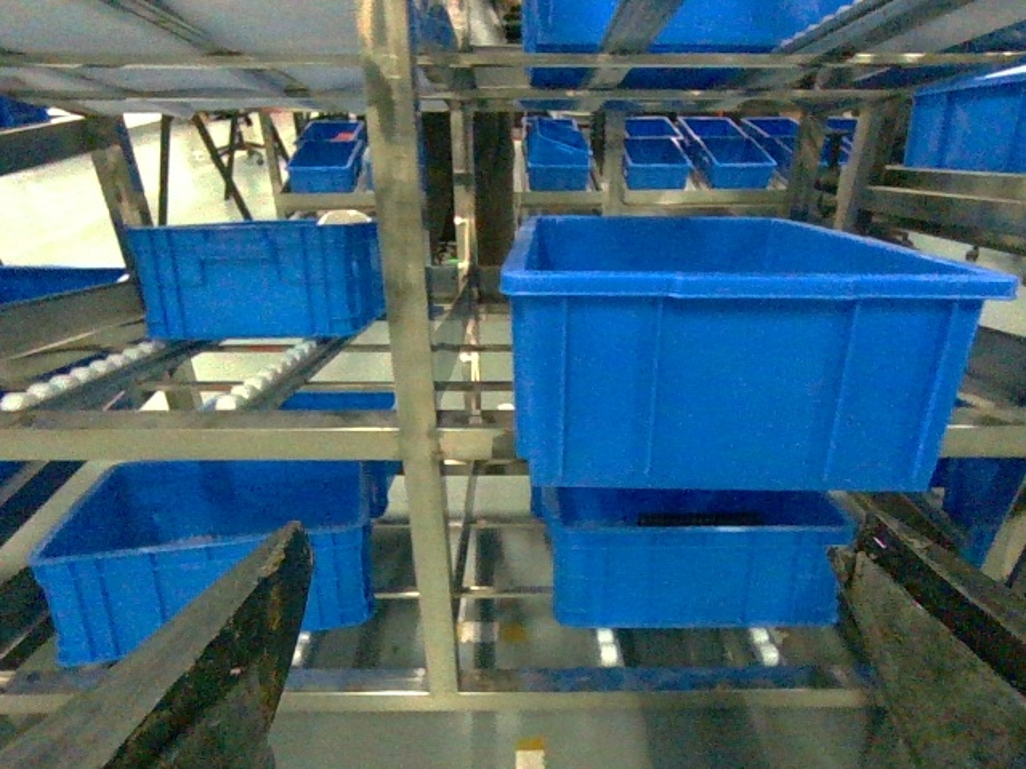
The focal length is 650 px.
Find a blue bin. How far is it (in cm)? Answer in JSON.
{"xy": [696, 351], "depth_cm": 46.1}
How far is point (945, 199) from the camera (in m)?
0.968
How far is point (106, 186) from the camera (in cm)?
119.6
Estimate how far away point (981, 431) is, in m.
0.650
